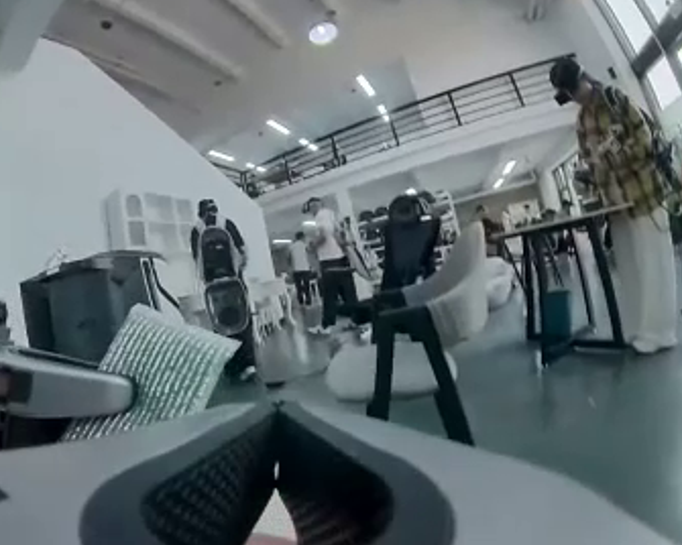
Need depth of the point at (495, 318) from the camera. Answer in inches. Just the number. 105.5
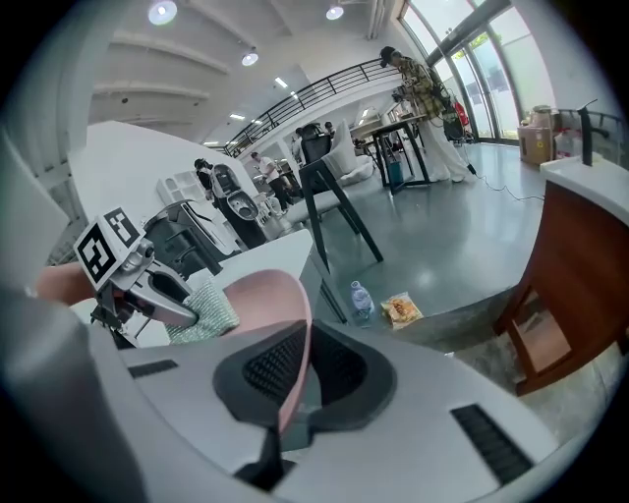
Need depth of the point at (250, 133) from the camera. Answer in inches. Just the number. 187.1
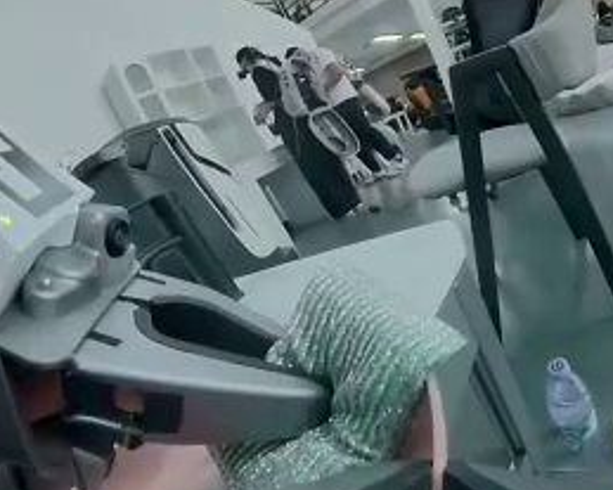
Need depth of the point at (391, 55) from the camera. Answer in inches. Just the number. 219.6
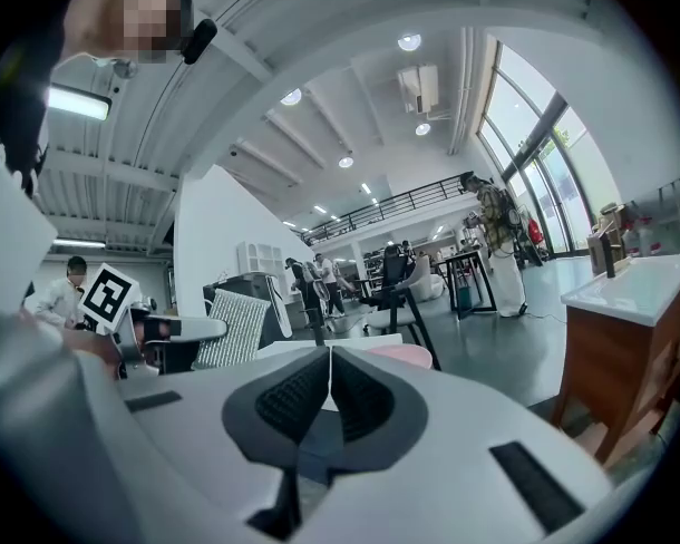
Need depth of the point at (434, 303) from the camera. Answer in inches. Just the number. 108.9
